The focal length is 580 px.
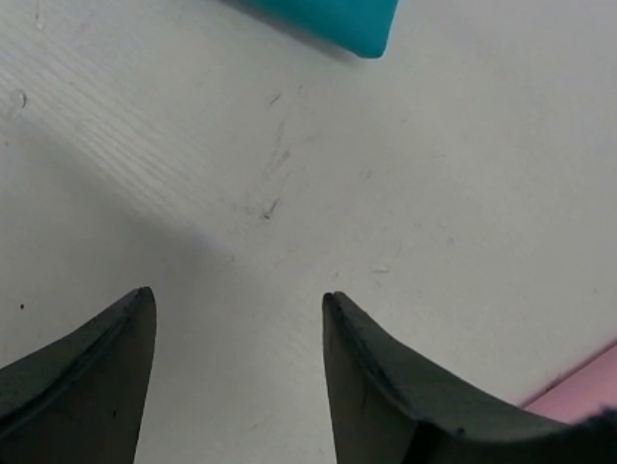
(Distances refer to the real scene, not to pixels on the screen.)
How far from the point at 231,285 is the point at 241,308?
0.010 meters

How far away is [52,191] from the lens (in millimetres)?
190

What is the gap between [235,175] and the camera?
0.720 ft

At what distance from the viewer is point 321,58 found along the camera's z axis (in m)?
0.230

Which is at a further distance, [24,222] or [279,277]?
[279,277]

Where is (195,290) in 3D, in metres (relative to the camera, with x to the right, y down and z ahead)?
(-0.043, 0.022, 0.218)

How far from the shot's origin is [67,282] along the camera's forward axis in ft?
0.643

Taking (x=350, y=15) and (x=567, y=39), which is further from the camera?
(x=567, y=39)

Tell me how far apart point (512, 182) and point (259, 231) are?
131mm

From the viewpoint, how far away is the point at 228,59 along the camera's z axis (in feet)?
0.698

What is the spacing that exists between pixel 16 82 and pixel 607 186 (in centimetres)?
28.3

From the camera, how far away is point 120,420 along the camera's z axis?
110 millimetres

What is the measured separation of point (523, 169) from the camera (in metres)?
0.285

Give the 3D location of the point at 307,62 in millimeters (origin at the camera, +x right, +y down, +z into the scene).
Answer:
(-1, -66, 227)

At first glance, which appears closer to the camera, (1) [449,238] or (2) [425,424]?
(2) [425,424]

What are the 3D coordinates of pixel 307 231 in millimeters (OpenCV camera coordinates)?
(-1, 0, 236)

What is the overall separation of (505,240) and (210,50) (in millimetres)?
166

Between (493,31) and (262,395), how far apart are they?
0.189m

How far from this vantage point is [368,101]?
0.242m

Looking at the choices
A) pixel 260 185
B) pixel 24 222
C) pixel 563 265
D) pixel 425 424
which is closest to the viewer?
pixel 425 424

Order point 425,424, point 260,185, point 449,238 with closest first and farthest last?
point 425,424 < point 260,185 < point 449,238

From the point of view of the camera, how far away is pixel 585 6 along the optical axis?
0.290 metres

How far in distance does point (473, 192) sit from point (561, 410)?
0.443 ft
